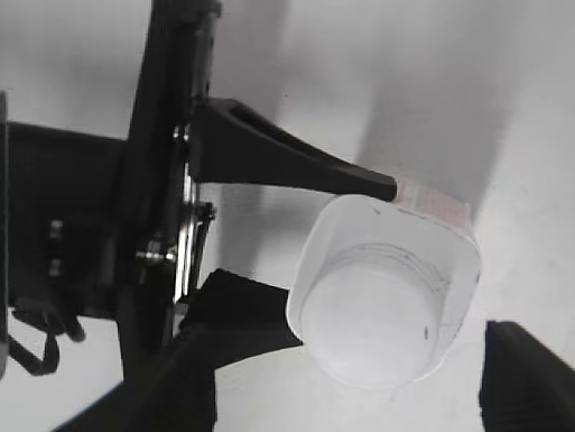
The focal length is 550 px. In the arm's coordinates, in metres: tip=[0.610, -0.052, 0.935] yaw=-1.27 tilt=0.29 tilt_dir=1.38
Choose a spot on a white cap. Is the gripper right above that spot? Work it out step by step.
White cap: pixel (382, 291)
Going straight down, the gripper lands at: (377, 308)
Offset right in the image ≈ 0.001 m
Offset up in the image ≈ 0.005 m
Image right, in the arm's axes = (cos(yaw), sin(yaw)) = (cos(-1.27), sin(-1.27)) = (0.296, -0.955)
Image up, in the arm's axes = (-sin(yaw), cos(yaw)) = (0.955, 0.296)
Move = offset right × image right + offset up × image up = 0.001 × (0.296, -0.955) + 0.005 × (0.955, 0.296) = (0.005, 0.001) m
New position = tip + move = (0.610, -0.052) + (0.005, 0.001) = (0.615, -0.051) m
Length of the move = √(0.005² + 0.001²) = 0.005 m
Lined up (within 0.02 m)? 0.005 < 0.02, so yes
